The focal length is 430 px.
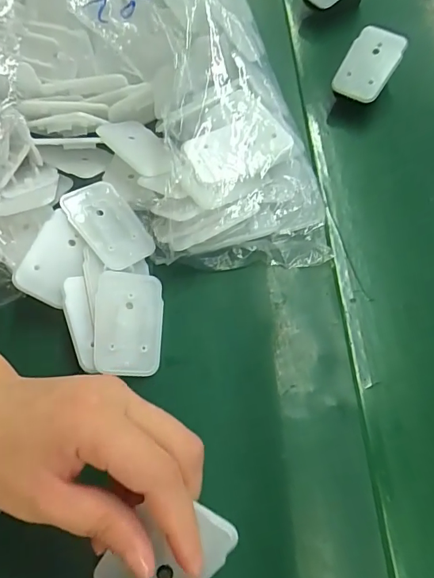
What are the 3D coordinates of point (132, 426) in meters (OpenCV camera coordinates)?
(-0.035, 0.057, 0.178)

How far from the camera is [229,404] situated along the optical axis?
0.272 m

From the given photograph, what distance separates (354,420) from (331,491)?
4.4 cm

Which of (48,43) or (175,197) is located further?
(48,43)

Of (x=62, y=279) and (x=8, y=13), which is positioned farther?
(x=8, y=13)

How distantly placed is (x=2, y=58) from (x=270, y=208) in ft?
0.734

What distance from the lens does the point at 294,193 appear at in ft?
1.013

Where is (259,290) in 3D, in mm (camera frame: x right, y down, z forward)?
(30, 1, 304)

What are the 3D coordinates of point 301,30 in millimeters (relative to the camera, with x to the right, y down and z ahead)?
(88, -271, 450)

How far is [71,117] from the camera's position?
33.0cm

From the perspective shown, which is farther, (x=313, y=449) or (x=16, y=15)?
(x=16, y=15)

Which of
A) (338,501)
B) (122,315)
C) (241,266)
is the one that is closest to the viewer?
(338,501)

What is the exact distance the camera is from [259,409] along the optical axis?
26.8 cm

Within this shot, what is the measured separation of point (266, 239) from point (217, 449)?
0.477 feet

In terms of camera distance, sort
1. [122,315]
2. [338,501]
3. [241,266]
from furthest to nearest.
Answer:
[241,266] → [122,315] → [338,501]

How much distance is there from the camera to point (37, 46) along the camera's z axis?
0.336 m

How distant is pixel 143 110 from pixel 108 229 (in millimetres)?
108

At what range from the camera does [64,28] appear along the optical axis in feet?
1.094

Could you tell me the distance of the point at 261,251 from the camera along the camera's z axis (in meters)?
0.310

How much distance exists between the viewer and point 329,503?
24.0 cm

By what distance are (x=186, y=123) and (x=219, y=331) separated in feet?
0.536

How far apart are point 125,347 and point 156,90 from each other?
0.652ft

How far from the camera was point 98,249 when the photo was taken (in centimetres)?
30.5
